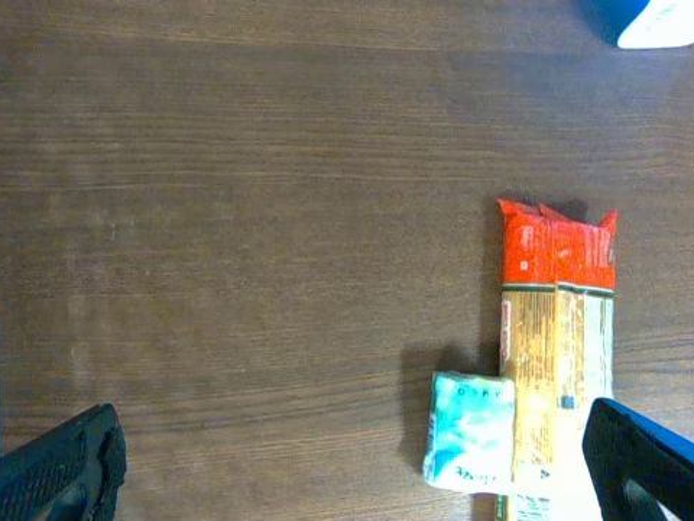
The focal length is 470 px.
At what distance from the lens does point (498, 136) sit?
14.63 inches

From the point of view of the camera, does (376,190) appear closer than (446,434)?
No

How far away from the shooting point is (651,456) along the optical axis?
0.231ft

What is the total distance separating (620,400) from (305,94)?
0.340m

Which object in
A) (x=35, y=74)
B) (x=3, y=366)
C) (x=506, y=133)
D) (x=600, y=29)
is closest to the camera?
(x=3, y=366)

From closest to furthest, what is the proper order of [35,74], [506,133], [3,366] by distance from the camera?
[3,366] → [35,74] → [506,133]

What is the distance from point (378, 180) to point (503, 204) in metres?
0.099

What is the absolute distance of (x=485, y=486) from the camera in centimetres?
30.9

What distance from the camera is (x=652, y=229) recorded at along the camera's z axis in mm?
385

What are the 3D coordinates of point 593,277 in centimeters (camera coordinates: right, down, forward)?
(17.5, 1.2, 32.7)

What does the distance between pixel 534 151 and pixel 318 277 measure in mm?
202

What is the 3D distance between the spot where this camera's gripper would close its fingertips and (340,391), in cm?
24.1

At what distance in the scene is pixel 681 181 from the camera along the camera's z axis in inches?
15.53

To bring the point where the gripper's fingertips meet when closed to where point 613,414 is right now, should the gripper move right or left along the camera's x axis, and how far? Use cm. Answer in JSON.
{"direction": "right", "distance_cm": 4.6}

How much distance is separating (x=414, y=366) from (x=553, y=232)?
139mm

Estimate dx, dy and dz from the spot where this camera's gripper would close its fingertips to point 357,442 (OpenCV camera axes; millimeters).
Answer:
(6, 93, 232)

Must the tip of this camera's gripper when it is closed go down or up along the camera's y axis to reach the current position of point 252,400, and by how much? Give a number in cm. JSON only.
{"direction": "down", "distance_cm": 6.1}

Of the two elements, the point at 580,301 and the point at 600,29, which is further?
the point at 600,29

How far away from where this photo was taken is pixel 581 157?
38.2cm

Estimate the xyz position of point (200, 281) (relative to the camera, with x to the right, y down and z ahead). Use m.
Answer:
(-0.100, 0.014, 0.323)

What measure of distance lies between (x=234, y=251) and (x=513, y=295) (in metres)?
0.201

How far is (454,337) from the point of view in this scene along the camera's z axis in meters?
0.347

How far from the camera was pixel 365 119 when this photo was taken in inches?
14.01

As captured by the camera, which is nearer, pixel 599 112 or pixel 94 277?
pixel 94 277

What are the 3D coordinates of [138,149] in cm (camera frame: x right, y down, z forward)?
(-14.4, -7.6, 32.7)

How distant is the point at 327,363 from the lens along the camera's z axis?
0.330 m

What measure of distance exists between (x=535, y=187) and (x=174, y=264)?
0.280m
